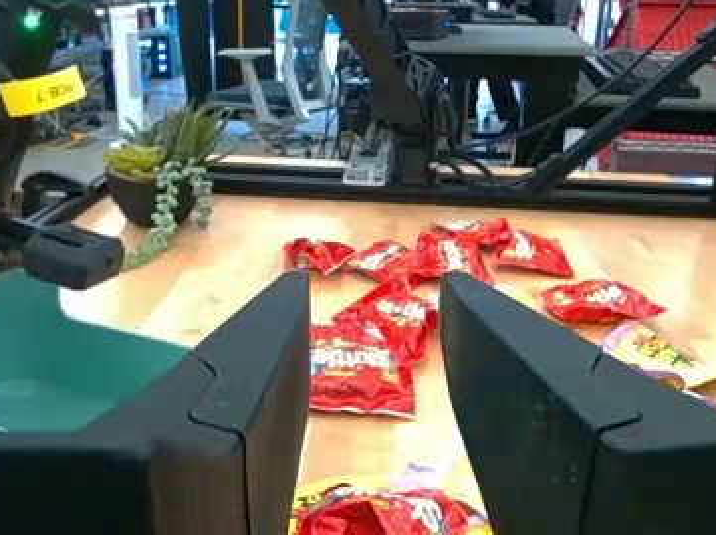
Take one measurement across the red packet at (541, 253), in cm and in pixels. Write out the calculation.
Real size ~ 6.2 cm
Endpoints: (502, 245), (568, 259)
Size in pixels = sqrt((568 - 502)**2 + (259 - 245)**2) = 67 px
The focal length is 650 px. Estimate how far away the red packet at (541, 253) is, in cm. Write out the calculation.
Depth = focal length * real size / size in pixels = 650 * 6.2 / 67 = 60.1 cm
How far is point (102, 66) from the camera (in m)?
4.704
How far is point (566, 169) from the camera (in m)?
0.745
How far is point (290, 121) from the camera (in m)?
3.077
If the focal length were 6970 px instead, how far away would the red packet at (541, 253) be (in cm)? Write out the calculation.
Depth = focal length * real size / size in pixels = 6970 * 6.2 / 67 = 645.0 cm
